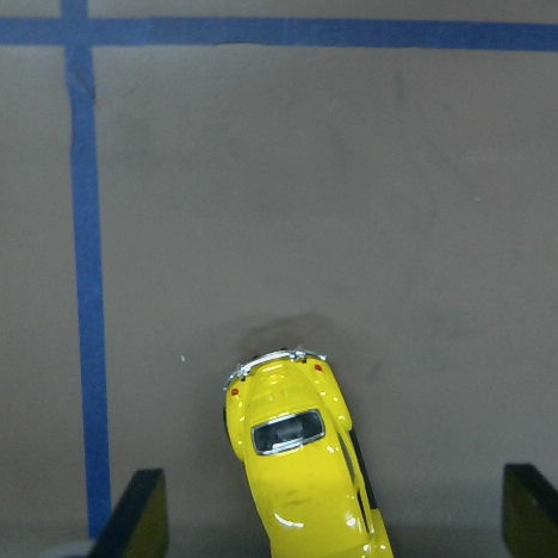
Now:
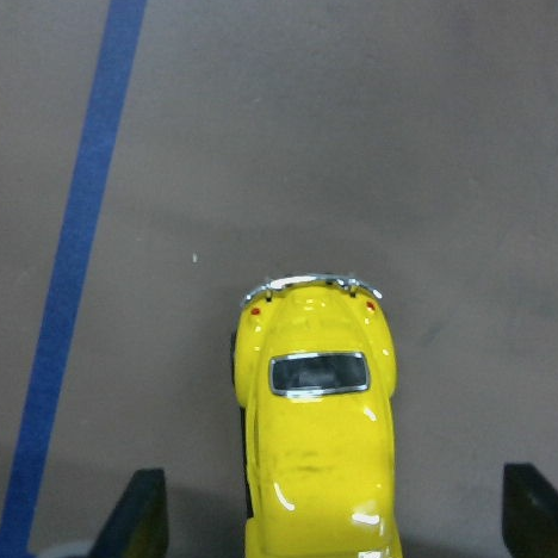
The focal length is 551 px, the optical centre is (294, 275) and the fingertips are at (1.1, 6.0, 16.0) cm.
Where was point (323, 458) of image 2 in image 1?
[302, 493]
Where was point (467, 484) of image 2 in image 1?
[433, 477]
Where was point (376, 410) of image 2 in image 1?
[335, 447]
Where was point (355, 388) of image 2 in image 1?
[315, 436]
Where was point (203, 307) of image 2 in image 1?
[198, 393]
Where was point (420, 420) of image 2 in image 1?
[383, 436]
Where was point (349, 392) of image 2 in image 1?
[311, 441]
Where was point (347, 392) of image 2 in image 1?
[310, 442]
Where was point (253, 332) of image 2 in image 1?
[236, 408]
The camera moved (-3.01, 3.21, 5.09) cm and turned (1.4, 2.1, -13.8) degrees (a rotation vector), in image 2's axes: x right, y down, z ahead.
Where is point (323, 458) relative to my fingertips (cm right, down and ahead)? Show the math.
Same point in image 1: (302, 493)
Lens distortion: small
With the camera's turn undone = (302, 493) rotated by (-1.4, -2.1, 13.8) degrees = (227, 502)
Shift in x = 227 - 323 = -96 px
Pixels from centre = 227 - 294 = -67 px
Depth = (focal length · move right - pixels from centre · move ahead) / shift = (551 · (-3.01) - (-67) · 5.09) / (-96) = (-1658.51 - (-341.03)) / (-96) = -1317.48 / (-96) = 13.7 cm
Right of the camera = (x - centre x) · depth / focal length = (323 - 294) · 13.7 / 551 = 0.7 cm
Down from the camera = (y - centre y) · depth / focal length = (458 - 275) · 13.7 / 551 = 4.6 cm
From the fingertips = (right, down, depth) - fingertips = (0.7, 4.6, 13.7) - (1.1, 6.0, 16.0) = (-0.4, -1.4, -2.3) cm
Between the fingers? maybe
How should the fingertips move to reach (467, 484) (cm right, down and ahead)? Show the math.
Same point in image 1: (433, 477)
Lens distortion: small
With the camera's turn undone = (433, 477) rotated by (-1.4, -2.1, 13.8) degrees = (359, 516)
Shift in x = 359 - 467 = -108 px
Pixels from centre = 359 - 294 = 65 px
Depth = (focal length · move right - pixels from centre · move ahead) / shift = (551 · (-3.01) - 65 · 5.09) / (-108) = (-1658.51 - 330.85) / (-108) = -1989.36 / (-108) = 18.4 cm
Right of the camera = (x - centre x) · depth / focal length = (467 - 294) · 18.4 / 551 = 5.8 cm
Down from the camera = (y - centre y) · depth / focal length = (484 - 275) · 18.4 / 551 = 7.0 cm
From the fingertips = (right, down, depth) - fingertips = (5.8, 7.0, 18.4) - (1.1, 6.0, 16.0) = (4.7, 1.0, 2.4) cm
Between the fingers? no
